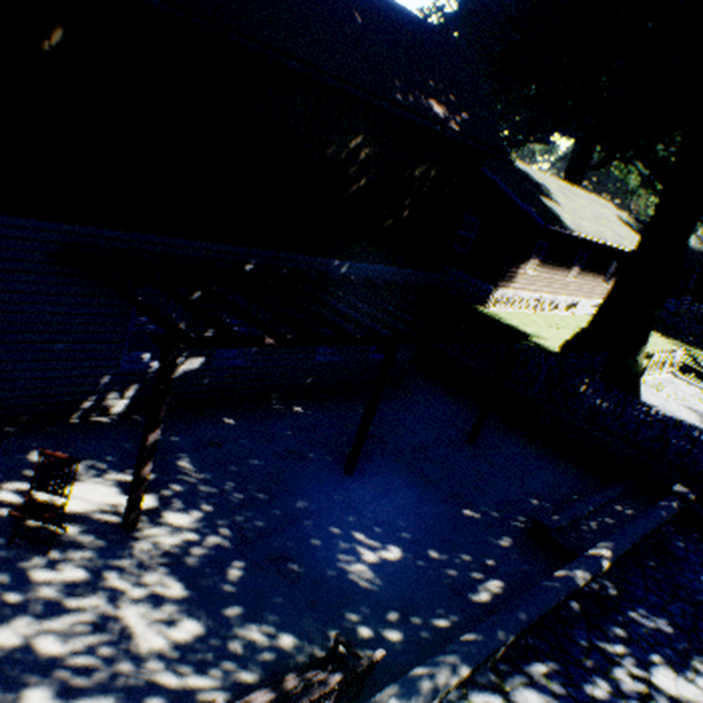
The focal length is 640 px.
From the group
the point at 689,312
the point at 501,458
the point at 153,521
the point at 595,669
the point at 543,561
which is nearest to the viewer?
the point at 595,669

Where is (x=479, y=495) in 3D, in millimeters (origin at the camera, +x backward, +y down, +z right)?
(-13826, 3161, 2806)

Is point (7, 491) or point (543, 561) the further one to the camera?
point (543, 561)

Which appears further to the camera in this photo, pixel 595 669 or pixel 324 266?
pixel 324 266

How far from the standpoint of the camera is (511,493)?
14441 millimetres

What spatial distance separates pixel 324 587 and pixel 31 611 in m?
3.89

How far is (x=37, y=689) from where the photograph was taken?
6.47 metres

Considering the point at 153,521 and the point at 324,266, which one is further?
the point at 324,266

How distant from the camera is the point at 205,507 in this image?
10.3m

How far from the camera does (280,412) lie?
574 inches

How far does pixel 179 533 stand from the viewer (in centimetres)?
951

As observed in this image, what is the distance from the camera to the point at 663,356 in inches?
1079

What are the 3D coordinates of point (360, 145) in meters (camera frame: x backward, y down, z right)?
(-13.66, -4.25, 0.21)

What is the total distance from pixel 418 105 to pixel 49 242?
8.28 meters

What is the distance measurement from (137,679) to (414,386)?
526 inches

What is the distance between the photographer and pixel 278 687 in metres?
6.80

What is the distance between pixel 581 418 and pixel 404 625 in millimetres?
10572

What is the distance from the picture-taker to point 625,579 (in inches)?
406

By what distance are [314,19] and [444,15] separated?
72643 mm

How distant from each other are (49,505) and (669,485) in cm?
1444

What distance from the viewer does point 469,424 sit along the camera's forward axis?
698 inches

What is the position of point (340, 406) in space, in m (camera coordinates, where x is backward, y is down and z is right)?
(-16.03, 1.41, -0.25)

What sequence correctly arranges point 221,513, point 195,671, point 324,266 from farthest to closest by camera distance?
point 324,266 → point 221,513 → point 195,671
